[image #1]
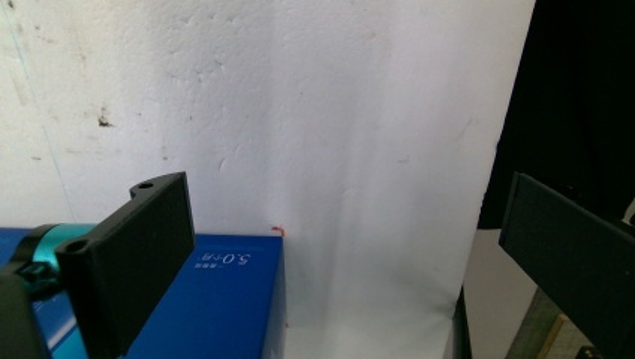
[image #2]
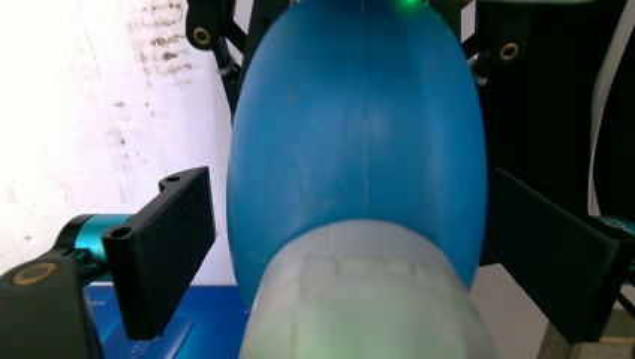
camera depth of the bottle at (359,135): 0.065 m
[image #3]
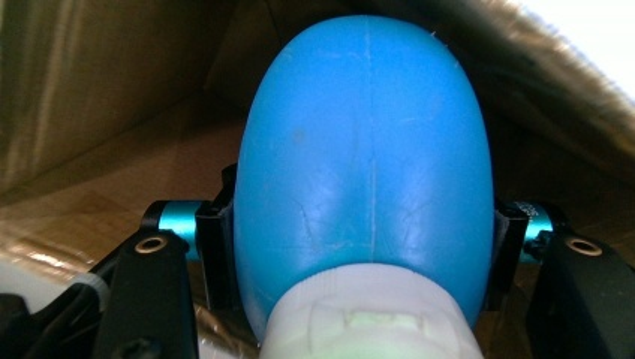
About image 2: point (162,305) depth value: 0.079 m
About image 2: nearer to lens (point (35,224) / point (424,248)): point (424,248)
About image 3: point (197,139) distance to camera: 0.160 m
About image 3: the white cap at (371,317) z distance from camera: 0.052 m
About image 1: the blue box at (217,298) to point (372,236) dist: 0.117 m
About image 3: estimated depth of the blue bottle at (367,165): 0.066 m
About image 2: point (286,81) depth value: 0.070 m
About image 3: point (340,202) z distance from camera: 0.066 m
